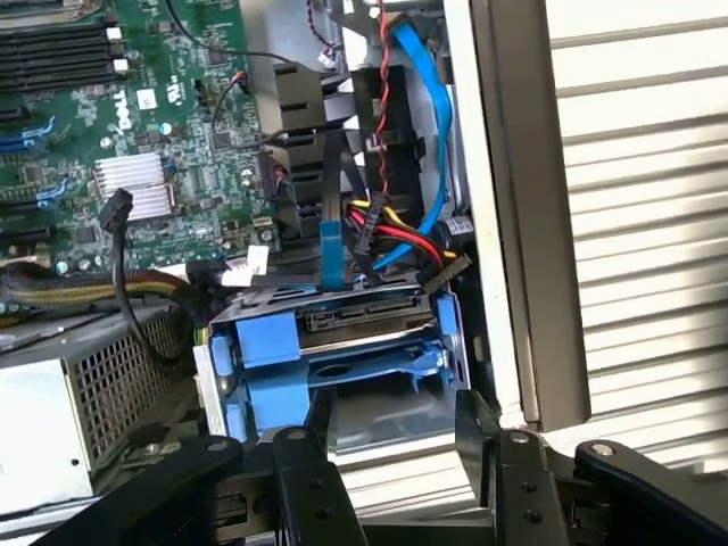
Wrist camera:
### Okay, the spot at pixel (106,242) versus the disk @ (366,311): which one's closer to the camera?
That would be the disk @ (366,311).

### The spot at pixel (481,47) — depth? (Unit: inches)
I'd estimate 7.3 in.

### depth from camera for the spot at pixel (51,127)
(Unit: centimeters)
30.9 cm, roughly.

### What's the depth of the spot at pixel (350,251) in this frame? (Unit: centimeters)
It's 17.3 cm away.

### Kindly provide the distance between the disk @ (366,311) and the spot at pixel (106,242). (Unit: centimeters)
Looks like 22.1 cm.

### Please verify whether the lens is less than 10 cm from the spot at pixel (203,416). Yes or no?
No

